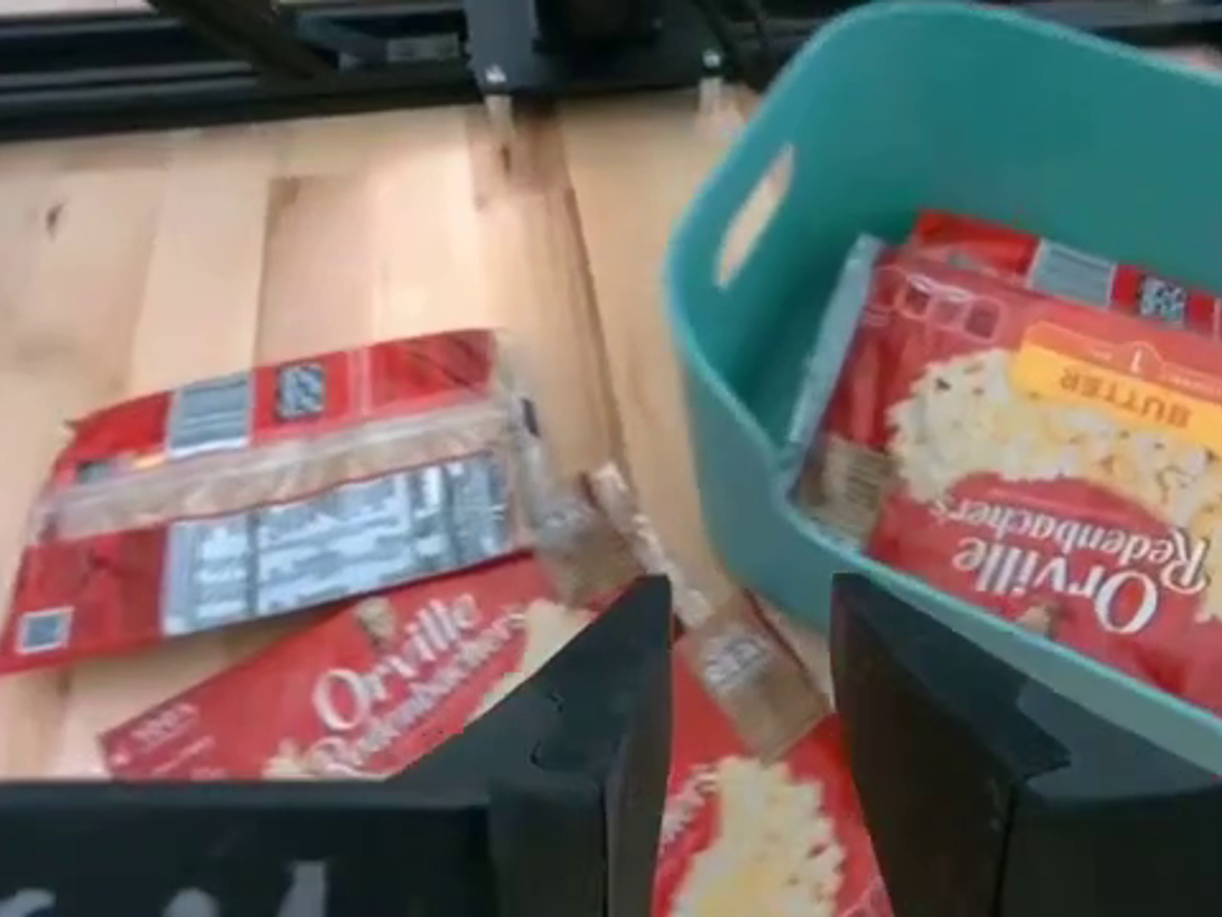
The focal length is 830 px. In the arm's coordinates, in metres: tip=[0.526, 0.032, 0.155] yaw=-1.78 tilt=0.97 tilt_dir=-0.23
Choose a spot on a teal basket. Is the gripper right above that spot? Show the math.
Teal basket: at (749, 357)
Spot straight below the gripper: (707, 818)
Gap right in the image: about 0.017 m
Gap up in the image: about 0.152 m
Image right, in the arm's axes = (cos(yaw), sin(yaw)) = (cos(-1.78), sin(-1.78)) = (-0.208, -0.978)
Image up, in the arm's axes = (-sin(yaw), cos(yaw)) = (0.978, -0.208)
Move = gap right * image right + gap up * image up = 0.017 * (-0.208, -0.978) + 0.152 * (0.978, -0.208) = (0.145, -0.048) m
Goal = tip + move = (0.526, 0.032) + (0.145, -0.048) = (0.671, -0.016) m
Distance to move = sqrt(0.145^2 + (-0.048)^2) = 0.153 m
Lined up (within 0.02 m)? 0.153 >= 0.02, so no
